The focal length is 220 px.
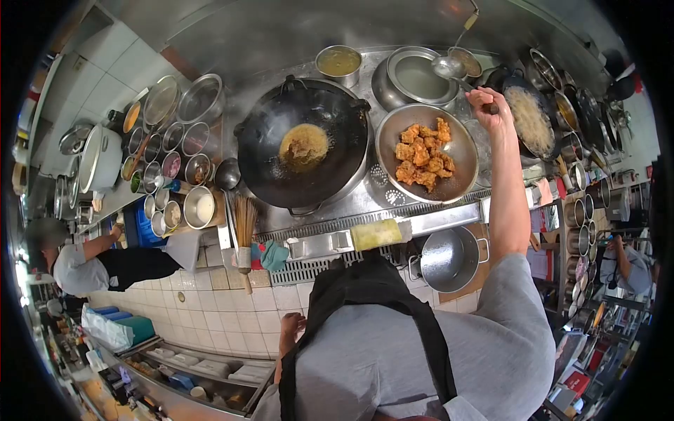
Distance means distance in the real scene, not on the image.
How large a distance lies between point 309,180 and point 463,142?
0.579m

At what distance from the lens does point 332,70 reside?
2.505 ft

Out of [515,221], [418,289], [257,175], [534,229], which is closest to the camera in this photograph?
[515,221]

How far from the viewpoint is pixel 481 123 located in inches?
14.41

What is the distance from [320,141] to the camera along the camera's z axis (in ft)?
2.532

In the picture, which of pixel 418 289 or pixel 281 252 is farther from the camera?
pixel 418 289

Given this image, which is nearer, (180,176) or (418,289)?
(180,176)

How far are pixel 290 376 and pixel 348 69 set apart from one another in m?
0.972

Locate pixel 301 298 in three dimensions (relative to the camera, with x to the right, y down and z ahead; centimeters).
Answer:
(-26.3, 65.5, 149.2)

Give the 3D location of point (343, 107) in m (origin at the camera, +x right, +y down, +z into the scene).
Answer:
(0.025, -0.367, 0.707)

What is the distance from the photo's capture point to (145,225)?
1066 millimetres

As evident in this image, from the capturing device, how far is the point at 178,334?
1.478 m

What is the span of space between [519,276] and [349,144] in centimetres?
60.6

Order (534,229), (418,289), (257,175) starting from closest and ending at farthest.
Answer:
(257,175) → (534,229) → (418,289)

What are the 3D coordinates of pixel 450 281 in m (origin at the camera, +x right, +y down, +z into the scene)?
(0.536, 0.333, 0.874)

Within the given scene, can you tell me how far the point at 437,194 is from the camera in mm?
690

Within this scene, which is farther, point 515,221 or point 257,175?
point 257,175

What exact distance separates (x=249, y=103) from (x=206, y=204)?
20.26 inches

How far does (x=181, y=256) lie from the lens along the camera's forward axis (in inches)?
46.59

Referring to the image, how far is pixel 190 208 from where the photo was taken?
73.9 centimetres

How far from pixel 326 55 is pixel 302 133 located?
40.1cm

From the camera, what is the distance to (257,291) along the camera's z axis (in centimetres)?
154.0

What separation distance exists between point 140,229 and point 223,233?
3.191ft
